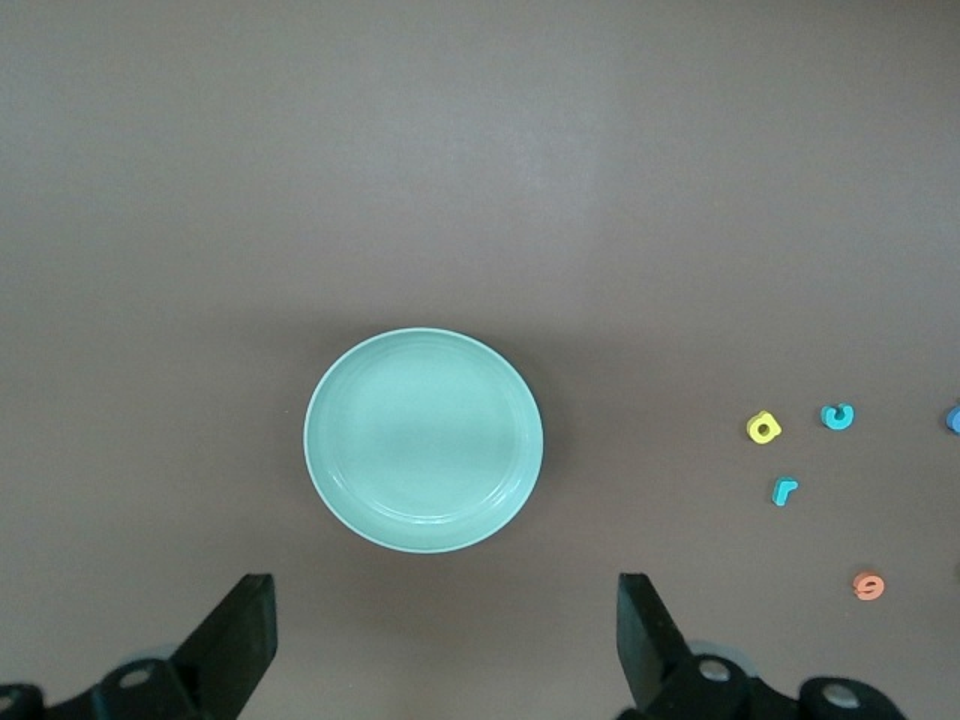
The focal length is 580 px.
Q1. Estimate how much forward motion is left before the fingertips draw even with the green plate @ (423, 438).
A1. 13.3 in

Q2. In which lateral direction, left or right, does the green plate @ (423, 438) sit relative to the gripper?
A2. left

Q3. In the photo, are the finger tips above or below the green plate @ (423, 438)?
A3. below

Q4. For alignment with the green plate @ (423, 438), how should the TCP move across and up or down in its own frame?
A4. 1.7 in left, 1.2 in down

